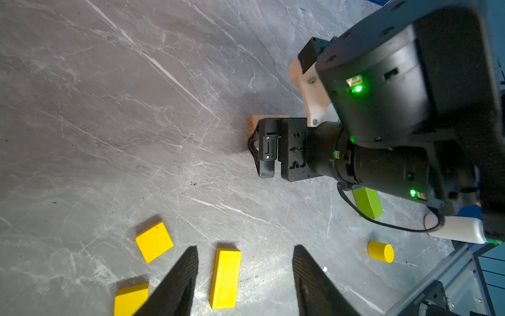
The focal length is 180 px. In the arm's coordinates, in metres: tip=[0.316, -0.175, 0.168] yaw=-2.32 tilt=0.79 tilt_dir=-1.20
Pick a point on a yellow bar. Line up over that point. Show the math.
Yellow bar: pixel (225, 278)
Spot straight below the gripper: (196, 223)
Offset right in the image: about 0.039 m
Offset up in the image: about -0.062 m
Image right, in the arm's axes = (cos(yaw), sin(yaw)) = (cos(-2.32), sin(-2.32)) = (-0.681, -0.732)
Image up, in the arm's axes = (-sin(yaw), cos(yaw)) = (0.732, -0.681)
Move = offset right * image right + offset up * image up = 0.039 * (-0.681, -0.732) + (-0.062) * (0.732, -0.681) = (-0.072, 0.014) m
Target = tip + move = (0.316, -0.175) + (-0.072, 0.014) = (0.244, -0.161) m
Distance to move = sqrt((-0.072)^2 + 0.014^2) = 0.073 m
Already lined up (within 0.02 m)? 0.073 >= 0.02, so no
